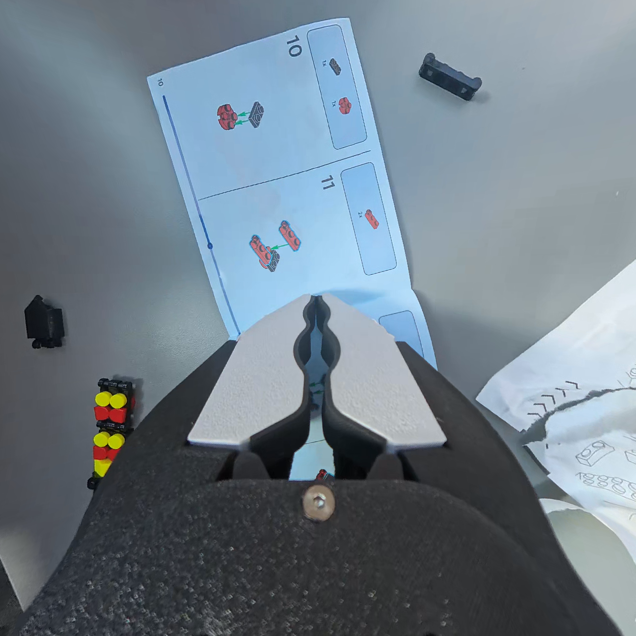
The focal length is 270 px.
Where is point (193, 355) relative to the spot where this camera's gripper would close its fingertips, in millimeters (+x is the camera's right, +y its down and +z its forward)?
(-70, 32, 9)

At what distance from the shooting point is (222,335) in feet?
0.491

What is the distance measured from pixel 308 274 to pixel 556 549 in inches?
4.94

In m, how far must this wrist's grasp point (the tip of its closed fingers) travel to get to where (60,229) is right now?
0.145

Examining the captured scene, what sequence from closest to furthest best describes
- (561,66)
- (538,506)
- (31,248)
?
(538,506) < (561,66) < (31,248)

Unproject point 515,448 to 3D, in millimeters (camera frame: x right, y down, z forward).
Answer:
(111, 73, 150)

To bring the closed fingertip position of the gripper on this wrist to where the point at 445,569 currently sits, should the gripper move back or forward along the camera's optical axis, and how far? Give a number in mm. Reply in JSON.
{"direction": "back", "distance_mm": 101}

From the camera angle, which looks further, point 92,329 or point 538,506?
point 92,329

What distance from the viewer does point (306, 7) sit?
129 mm

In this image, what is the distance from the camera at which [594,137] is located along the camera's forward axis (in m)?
0.130

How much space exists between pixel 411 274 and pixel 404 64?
101 millimetres

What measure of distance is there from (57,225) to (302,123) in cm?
14.3

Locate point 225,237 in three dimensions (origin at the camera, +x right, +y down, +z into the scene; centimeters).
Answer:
(-5.0, -4.3, 14.3)

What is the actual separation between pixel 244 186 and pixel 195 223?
0.106 ft

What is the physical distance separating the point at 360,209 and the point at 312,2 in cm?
9.9

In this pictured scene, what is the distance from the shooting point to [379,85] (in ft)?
0.432

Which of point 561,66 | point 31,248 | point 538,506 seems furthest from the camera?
point 31,248

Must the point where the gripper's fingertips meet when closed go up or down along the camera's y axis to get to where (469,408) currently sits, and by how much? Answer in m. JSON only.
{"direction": "down", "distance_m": 0.034}

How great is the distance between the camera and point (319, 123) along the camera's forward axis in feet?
0.441

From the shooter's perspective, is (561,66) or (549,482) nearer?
(561,66)

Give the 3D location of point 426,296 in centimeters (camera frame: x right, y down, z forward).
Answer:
(5.8, -1.2, 14.3)

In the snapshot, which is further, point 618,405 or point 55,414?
point 55,414

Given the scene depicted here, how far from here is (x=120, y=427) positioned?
15.0 centimetres

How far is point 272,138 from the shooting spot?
13.6 cm

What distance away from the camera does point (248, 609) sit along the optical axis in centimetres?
3.8

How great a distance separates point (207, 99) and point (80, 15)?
0.245 ft

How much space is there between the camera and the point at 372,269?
0.466 feet
